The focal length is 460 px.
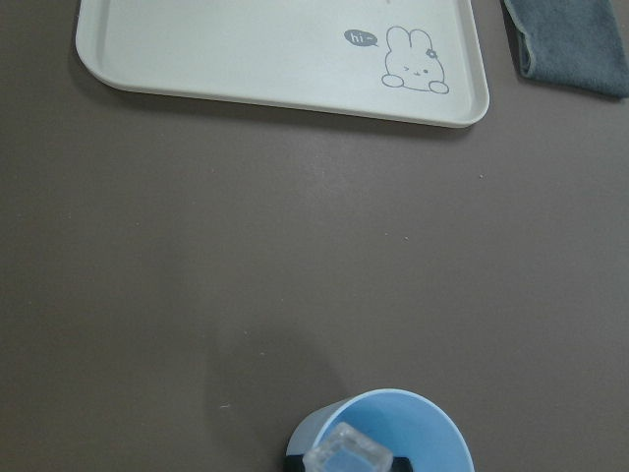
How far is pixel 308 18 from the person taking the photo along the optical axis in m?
0.361

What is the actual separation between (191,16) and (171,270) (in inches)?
7.49

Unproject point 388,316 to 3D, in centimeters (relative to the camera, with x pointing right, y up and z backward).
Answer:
(4.8, -5.1, -30.1)

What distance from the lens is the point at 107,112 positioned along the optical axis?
0.293m

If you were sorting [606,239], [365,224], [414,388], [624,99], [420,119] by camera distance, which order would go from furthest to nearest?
[624,99] → [606,239] → [420,119] → [365,224] → [414,388]

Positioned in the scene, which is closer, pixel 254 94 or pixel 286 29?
pixel 254 94

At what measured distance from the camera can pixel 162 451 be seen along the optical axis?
9.52 inches

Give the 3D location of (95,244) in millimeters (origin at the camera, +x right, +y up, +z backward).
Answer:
(-128, -3, -266)

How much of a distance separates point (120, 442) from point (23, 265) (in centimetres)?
11.0

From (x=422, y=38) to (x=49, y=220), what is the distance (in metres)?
0.316

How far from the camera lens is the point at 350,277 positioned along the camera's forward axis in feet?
0.992

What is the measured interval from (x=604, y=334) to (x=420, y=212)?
0.553 feet

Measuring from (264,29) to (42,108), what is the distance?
165 mm

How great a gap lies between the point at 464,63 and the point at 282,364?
0.294 m

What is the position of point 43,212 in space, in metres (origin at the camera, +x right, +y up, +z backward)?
(-0.157, 0.015, -0.264)

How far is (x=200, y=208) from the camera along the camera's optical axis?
0.290 metres

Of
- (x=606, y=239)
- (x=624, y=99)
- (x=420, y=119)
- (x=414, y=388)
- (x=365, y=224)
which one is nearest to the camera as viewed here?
(x=414, y=388)

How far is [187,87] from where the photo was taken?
12.28 inches

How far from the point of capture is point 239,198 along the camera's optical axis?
0.980 feet

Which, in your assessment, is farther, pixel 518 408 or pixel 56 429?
pixel 518 408

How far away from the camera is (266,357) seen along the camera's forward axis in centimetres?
27.2

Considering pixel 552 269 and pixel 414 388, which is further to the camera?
pixel 552 269

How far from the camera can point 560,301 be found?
0.342m
